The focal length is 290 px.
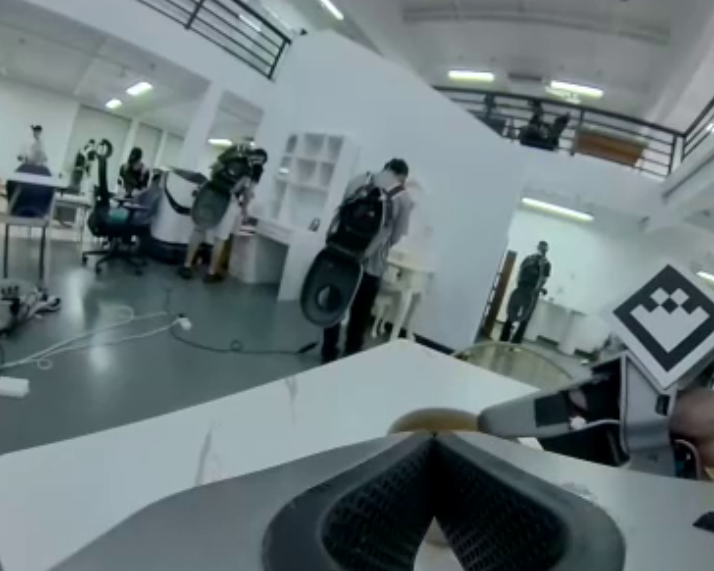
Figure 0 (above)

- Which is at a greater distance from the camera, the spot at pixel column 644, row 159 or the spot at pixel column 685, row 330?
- The spot at pixel column 644, row 159
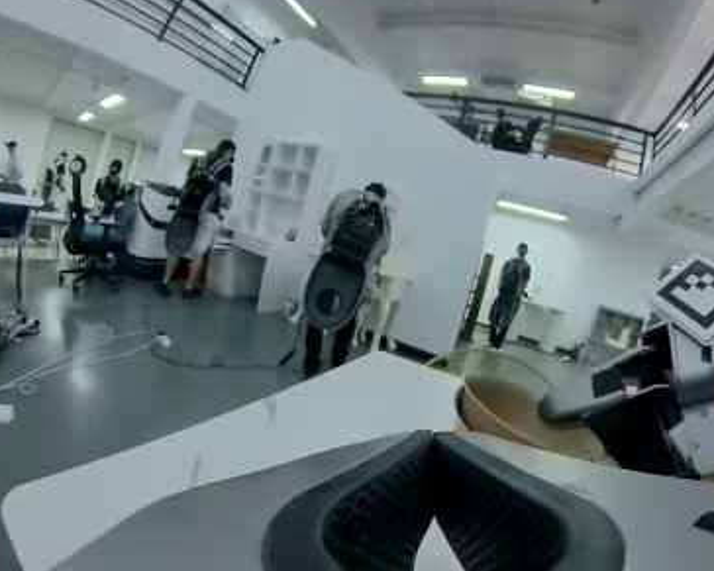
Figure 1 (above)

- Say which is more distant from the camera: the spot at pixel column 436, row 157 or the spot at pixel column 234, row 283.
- The spot at pixel column 234, row 283
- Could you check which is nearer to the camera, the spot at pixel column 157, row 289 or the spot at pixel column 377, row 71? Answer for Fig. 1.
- The spot at pixel column 157, row 289
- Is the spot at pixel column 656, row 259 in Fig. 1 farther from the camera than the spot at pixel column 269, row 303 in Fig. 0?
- Yes
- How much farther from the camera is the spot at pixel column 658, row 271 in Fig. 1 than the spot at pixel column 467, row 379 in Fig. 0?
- 2.86 meters
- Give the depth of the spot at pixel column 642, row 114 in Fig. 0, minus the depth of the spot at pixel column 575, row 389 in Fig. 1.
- 3.89 meters
